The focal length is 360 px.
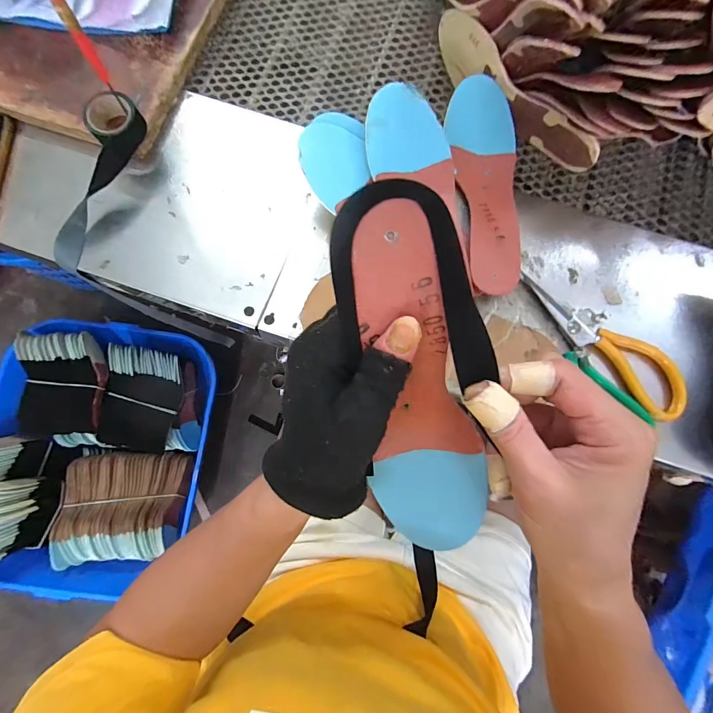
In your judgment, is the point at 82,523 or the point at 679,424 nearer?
the point at 679,424

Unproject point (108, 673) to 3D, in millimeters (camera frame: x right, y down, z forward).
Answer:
(-142, 182, 205)

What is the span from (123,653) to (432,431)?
23.0 cm

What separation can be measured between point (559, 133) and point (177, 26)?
1.477 feet

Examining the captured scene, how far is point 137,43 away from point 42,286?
1018mm

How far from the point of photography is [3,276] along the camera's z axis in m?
1.073

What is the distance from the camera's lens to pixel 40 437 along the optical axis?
0.861 meters

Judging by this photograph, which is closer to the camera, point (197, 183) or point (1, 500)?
point (197, 183)

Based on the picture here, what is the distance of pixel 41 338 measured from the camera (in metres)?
0.823

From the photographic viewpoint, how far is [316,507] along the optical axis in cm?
19.0

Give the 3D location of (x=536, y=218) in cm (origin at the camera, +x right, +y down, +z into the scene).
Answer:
(19.7, -15.1, 39.2)

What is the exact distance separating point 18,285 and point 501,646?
1.478 metres

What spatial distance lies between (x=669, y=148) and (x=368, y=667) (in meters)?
0.613

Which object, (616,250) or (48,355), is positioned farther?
(48,355)

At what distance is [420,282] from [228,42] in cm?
50.1

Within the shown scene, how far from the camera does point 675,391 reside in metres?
0.342

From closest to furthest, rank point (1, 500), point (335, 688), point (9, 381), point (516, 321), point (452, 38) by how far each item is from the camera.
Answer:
point (335, 688) < point (516, 321) < point (452, 38) < point (1, 500) < point (9, 381)

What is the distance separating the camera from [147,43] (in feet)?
1.331

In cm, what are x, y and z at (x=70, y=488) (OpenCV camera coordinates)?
(-69.0, 31.9, 86.4)

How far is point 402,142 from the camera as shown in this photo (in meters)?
0.345

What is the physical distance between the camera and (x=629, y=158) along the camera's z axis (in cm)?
43.0

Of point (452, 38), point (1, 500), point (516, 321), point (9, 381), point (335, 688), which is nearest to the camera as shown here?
point (335, 688)

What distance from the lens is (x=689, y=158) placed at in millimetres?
424
